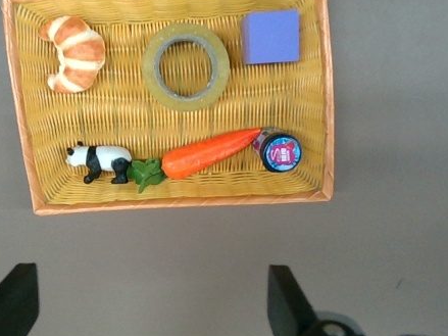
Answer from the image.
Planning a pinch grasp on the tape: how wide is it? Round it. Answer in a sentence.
Side to side, the width of the tape is about 4 in.
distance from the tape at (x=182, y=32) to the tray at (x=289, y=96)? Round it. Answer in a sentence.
The distance from the tape at (x=182, y=32) to the tray at (x=289, y=96) is 7 in.
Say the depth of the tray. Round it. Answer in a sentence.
From the lens, the tray is about 21 in away.
